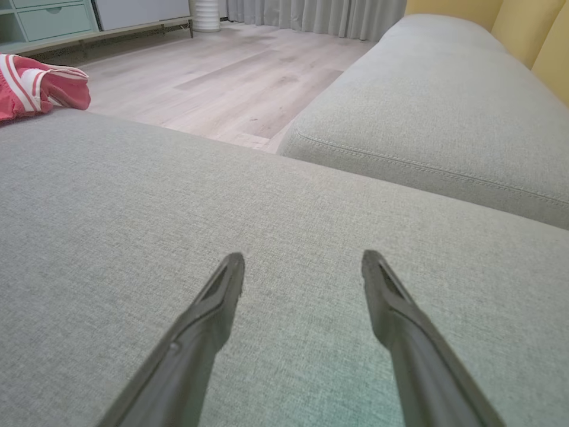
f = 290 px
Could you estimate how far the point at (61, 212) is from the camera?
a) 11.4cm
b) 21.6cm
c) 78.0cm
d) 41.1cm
b

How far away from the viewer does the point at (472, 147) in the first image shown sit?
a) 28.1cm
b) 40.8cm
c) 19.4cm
b

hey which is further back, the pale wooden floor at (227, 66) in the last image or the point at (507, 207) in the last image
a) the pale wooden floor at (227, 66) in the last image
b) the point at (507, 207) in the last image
a

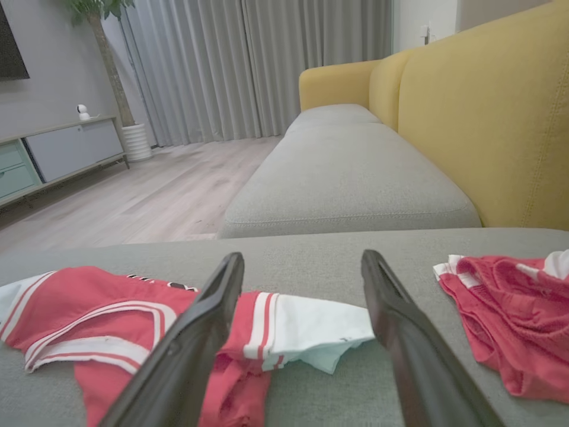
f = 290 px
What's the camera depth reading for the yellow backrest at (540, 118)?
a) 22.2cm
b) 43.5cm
b

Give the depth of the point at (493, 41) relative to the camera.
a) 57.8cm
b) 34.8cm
a

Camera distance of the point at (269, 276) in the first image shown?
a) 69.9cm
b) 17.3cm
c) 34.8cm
b

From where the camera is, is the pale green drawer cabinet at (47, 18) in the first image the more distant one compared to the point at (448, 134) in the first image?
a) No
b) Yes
b

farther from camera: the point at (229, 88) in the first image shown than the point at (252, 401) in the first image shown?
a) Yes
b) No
a

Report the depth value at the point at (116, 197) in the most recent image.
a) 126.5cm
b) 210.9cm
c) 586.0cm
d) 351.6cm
b

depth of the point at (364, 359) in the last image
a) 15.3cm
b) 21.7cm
b

